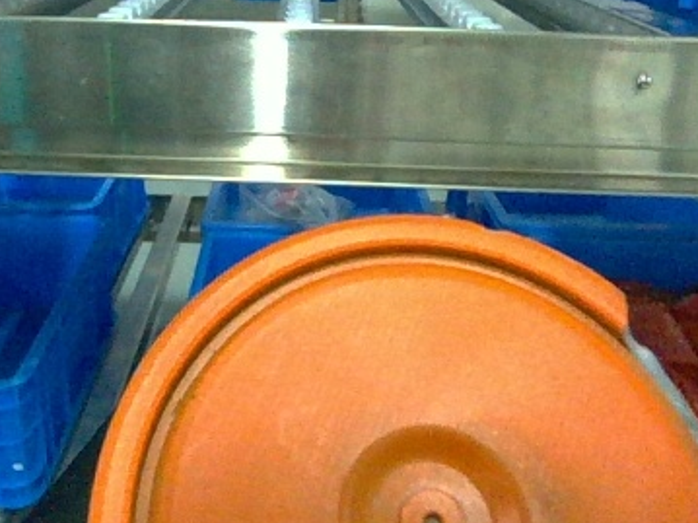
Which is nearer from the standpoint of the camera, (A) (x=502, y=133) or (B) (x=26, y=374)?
(A) (x=502, y=133)

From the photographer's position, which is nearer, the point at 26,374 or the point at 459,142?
the point at 459,142

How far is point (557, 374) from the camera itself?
7.5 centimetres

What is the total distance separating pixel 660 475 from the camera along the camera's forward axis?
0.075 metres

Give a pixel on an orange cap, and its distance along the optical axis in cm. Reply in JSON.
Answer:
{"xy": [424, 471], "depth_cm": 7.6}

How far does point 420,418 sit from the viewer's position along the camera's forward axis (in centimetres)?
7.5

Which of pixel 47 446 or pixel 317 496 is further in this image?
pixel 47 446

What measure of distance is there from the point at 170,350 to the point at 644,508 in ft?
0.148

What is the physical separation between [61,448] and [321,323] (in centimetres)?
90.5

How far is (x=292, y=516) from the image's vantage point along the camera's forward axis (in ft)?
0.239

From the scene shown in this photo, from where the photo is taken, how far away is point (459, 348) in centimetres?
7.3

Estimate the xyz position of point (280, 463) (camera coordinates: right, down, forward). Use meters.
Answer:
(-0.006, 0.018, 0.073)

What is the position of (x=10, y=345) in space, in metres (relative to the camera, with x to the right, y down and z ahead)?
(-0.486, 0.121, 1.090)

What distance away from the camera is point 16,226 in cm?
111.5

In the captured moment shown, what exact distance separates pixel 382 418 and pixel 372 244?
1.6 cm

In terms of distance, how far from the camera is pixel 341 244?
7.1cm

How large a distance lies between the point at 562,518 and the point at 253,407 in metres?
0.031

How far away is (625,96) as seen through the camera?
47.2 centimetres
